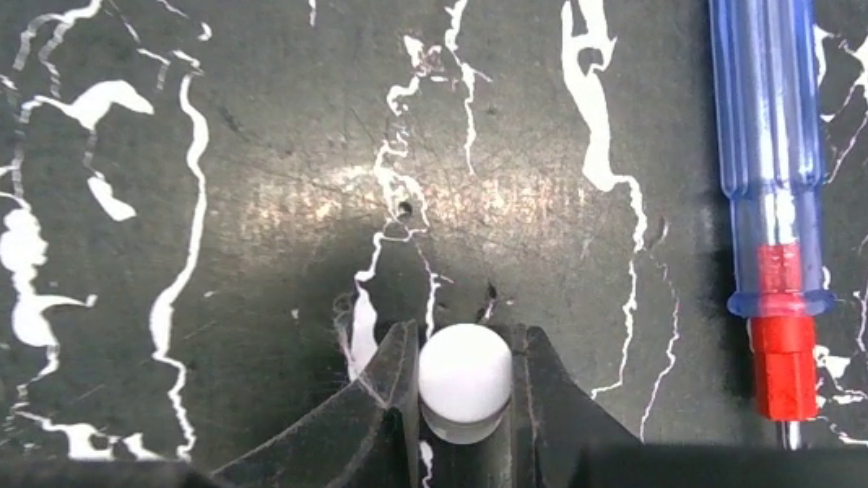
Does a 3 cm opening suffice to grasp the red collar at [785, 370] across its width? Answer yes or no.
yes
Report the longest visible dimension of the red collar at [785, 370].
2.4 cm.
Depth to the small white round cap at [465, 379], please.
The depth is 12.8 cm.
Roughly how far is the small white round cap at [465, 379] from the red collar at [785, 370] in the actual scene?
About 7.9 cm, straight-line.
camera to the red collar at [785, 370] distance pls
Maybe 16.2 cm.
